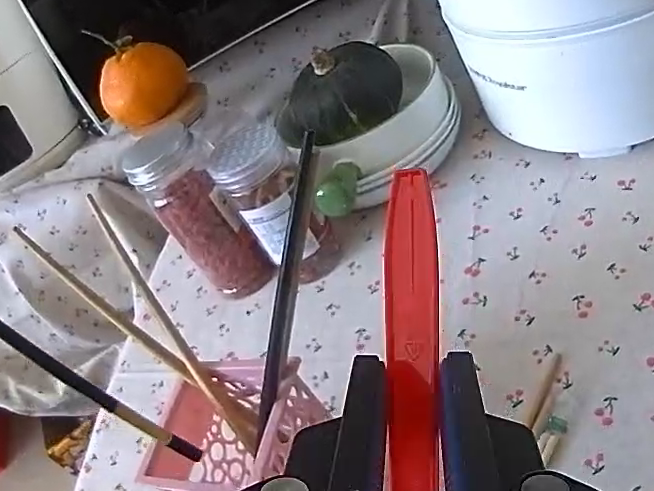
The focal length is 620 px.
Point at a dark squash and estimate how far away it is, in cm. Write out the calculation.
Location: (348, 88)
Endpoints: (283, 106), (402, 79)
Apparent size = √((402 − 283)² + (106 − 79)²) = 122 px
Real size ≈ 10.3 cm
Depth = focal length × real size / apparent size = 620 × 10.3 / 122 = 52.3 cm
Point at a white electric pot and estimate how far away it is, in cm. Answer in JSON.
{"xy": [592, 29], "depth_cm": 37.5}
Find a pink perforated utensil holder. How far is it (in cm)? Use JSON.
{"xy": [192, 485], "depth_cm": 24.8}
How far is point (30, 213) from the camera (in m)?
0.618
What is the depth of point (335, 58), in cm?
50.0
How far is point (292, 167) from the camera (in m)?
0.444
